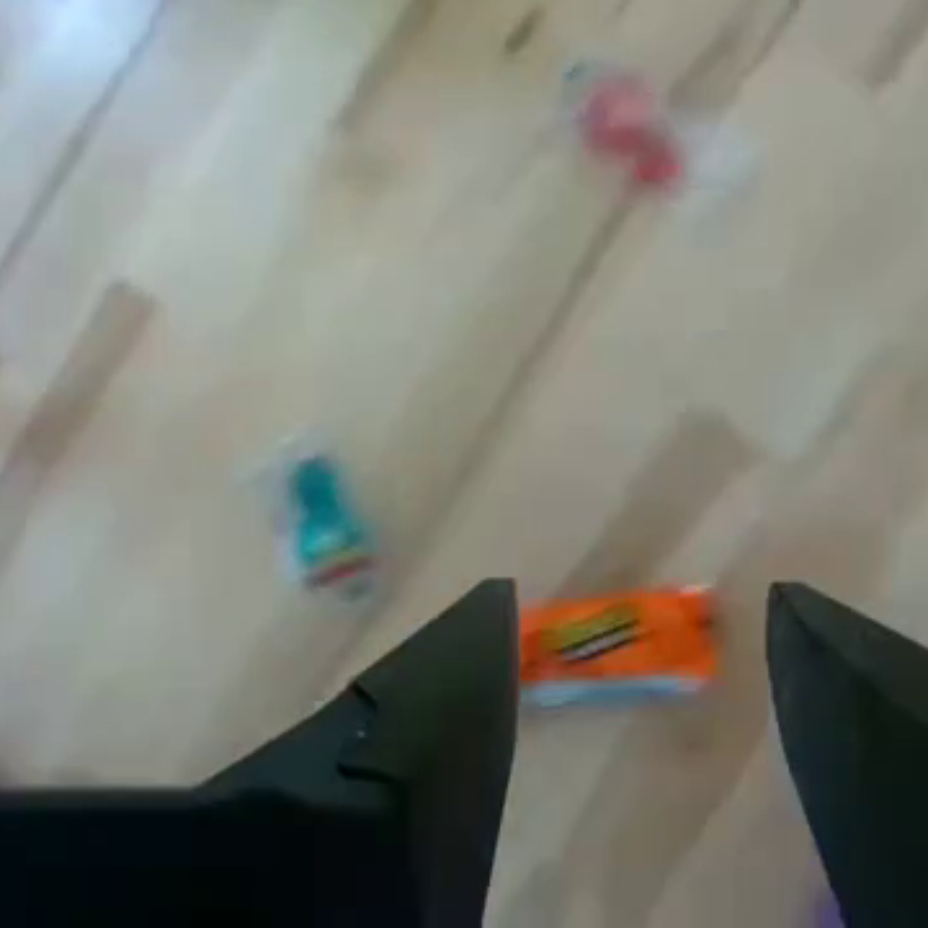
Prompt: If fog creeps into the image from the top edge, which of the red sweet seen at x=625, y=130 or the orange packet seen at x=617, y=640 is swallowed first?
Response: the red sweet

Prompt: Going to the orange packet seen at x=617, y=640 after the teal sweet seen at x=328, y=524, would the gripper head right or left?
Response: right

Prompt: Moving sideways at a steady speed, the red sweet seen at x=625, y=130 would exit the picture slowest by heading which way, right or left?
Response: left

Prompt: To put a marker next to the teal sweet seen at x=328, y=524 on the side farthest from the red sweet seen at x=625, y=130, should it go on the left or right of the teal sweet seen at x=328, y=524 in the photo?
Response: left

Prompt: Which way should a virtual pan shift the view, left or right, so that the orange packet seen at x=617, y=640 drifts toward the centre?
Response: right

